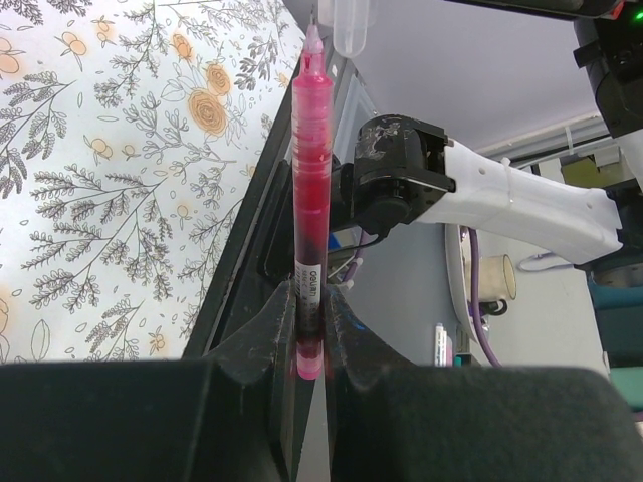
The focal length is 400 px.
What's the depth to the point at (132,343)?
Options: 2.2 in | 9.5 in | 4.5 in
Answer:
9.5 in
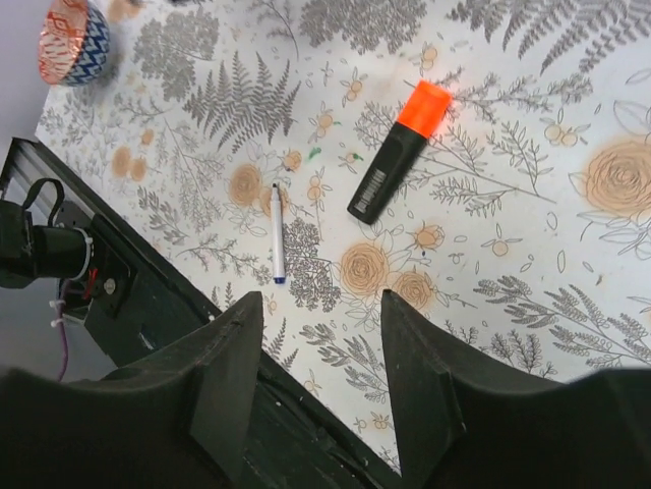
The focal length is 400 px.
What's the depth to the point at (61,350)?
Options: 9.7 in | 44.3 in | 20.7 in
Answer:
20.7 in
